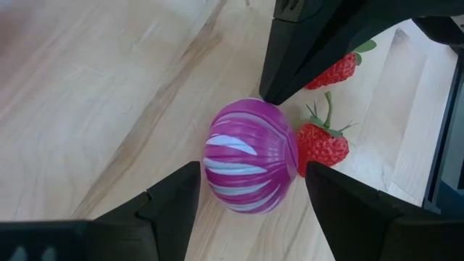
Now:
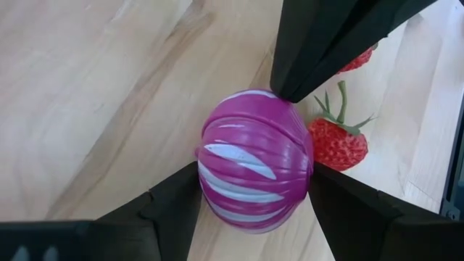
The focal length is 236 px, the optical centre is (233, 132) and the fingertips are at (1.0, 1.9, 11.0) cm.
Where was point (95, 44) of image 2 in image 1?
[126, 60]
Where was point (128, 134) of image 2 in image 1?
[151, 132]
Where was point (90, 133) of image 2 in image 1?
[121, 130]
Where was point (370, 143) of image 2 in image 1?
[356, 146]
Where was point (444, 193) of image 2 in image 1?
[426, 194]
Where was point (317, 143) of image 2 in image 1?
[306, 144]
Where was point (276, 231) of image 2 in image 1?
[271, 214]
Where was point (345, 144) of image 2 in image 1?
[328, 145]
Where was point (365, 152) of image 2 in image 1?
[346, 152]
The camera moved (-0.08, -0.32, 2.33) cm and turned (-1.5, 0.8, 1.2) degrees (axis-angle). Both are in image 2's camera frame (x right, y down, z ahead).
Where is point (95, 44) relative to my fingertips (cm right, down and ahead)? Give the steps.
In image 1: (126, 60)
Lens distortion: small
With the camera's turn undone = (126, 60) rotated by (1.5, -0.8, -1.2) degrees = (120, 55)
Shift in x = 120 - 95 = 25 px
Pixels from centre = 120 - 233 = -113 px
Depth = (focal length * move right - pixels from centre * move ahead) / shift = (236 * (-0.08) - (-113) * 2.33) / 25 = (-18.88 - (-263.29)) / 25 = 244.41 / 25 = 9.8 cm
Right of the camera = (x - centre x) * depth / focal length = (95 - 233) * 9.8 / 236 = -5.7 cm
Down from the camera = (y - centre y) * depth / focal length = (44 - 132) * 9.8 / 236 = -3.7 cm
From the fingertips = (right, down, depth) - fingertips = (-5.7, -3.7, 9.8) - (1.0, 1.9, 11.0) = (-6.7, -5.6, -1.2) cm
Between the fingers? no
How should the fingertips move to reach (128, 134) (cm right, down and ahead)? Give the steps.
In image 1: (151, 132)
Lens distortion: small
With the camera's turn undone = (151, 132) rotated by (1.5, -0.8, -1.2) degrees = (147, 128)
Shift in x = 147 - 128 = 19 px
Pixels from centre = 147 - 233 = -86 px
Depth = (focal length * move right - pixels from centre * move ahead) / shift = (236 * (-0.08) - (-86) * 2.33) / 19 = (-18.88 - (-200.38)) / 19 = 181.5 / 19 = 9.6 cm
Right of the camera = (x - centre x) * depth / focal length = (128 - 233) * 9.6 / 236 = -4.3 cm
Down from the camera = (y - centre y) * depth / focal length = (134 - 132) * 9.6 / 236 = 0.1 cm
From the fingertips = (right, down, depth) - fingertips = (-4.3, 0.1, 9.6) - (1.0, 1.9, 11.0) = (-5.3, -1.8, -1.4) cm
Between the fingers? no
